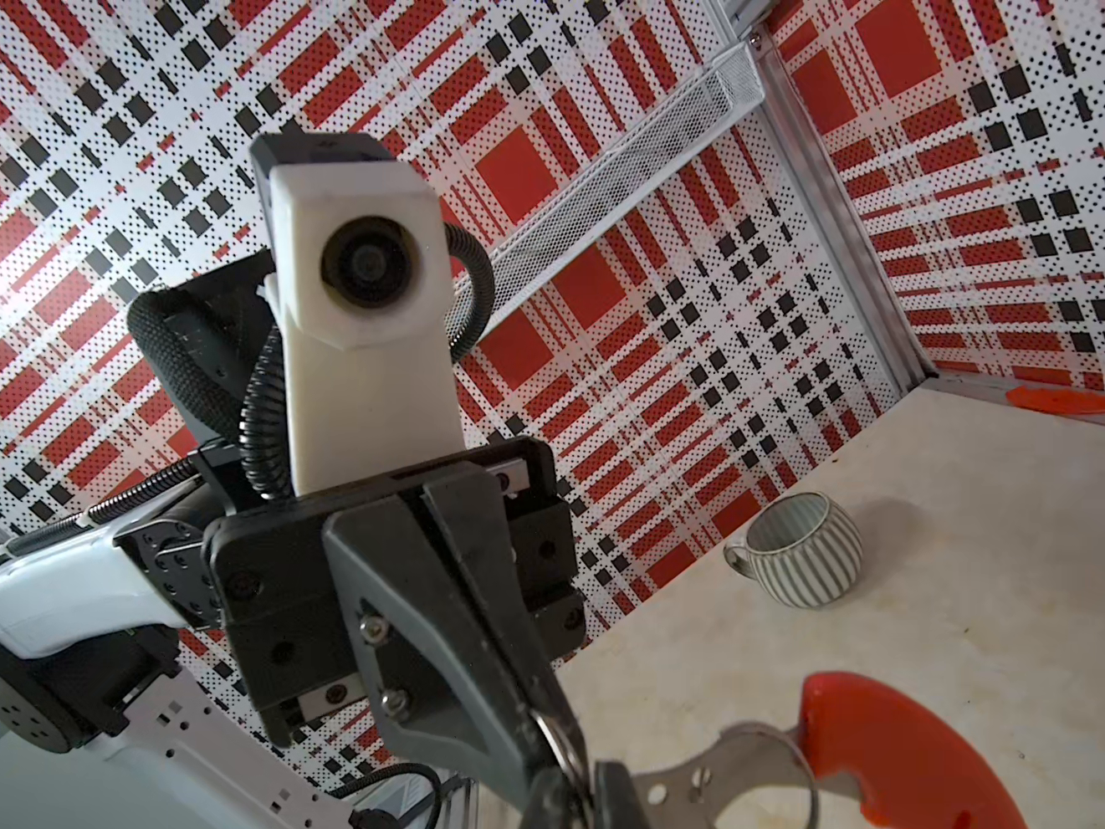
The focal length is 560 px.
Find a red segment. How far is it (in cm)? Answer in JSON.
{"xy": [896, 39], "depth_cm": 49.1}
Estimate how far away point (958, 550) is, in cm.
48.6
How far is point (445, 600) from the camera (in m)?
0.123
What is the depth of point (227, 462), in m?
0.223
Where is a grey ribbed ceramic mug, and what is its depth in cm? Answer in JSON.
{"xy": [800, 555], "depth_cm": 50.3}
